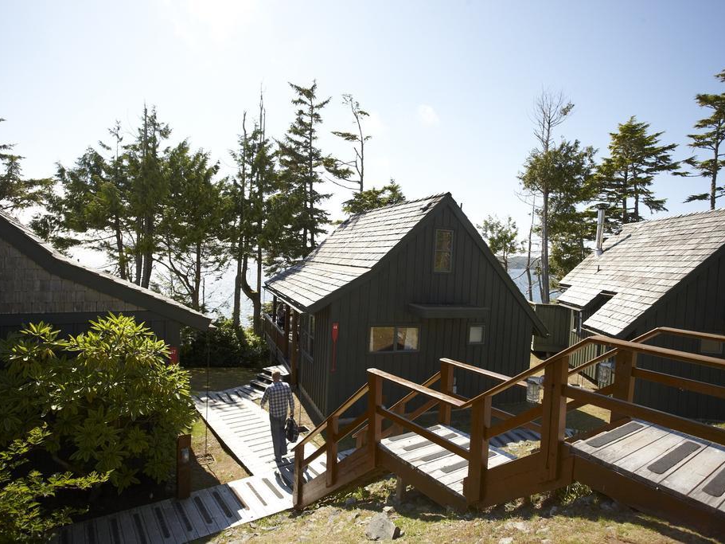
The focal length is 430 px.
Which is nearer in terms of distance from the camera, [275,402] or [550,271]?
[275,402]

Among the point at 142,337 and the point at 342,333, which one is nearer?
the point at 142,337

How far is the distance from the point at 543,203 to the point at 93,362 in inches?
1104

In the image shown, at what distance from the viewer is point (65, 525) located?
6618mm

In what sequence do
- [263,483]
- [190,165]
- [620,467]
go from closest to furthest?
[620,467] < [263,483] < [190,165]

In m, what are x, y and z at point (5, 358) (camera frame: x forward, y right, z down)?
(6.75, -5.54, 1.33)

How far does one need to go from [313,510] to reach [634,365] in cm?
502

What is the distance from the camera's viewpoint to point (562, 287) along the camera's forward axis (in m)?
19.5

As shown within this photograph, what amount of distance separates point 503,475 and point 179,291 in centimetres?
2864

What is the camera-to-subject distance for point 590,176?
97.2 feet

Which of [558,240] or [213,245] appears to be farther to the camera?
[558,240]

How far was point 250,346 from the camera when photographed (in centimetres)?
1916

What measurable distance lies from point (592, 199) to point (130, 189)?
97.7ft

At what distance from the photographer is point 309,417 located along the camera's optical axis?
12116mm

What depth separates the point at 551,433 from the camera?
360cm

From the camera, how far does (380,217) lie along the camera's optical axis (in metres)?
15.1

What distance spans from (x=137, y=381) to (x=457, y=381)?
8.39m

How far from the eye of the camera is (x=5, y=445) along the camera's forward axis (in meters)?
6.18

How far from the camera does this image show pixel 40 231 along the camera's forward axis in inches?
1011

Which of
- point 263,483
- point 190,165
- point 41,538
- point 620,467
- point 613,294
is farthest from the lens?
point 190,165

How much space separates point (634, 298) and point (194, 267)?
2250 centimetres

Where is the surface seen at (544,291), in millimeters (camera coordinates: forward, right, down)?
(29132, 12276, 1286)

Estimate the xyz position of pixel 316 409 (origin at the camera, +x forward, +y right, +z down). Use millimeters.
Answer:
(11850, -1262, 3763)
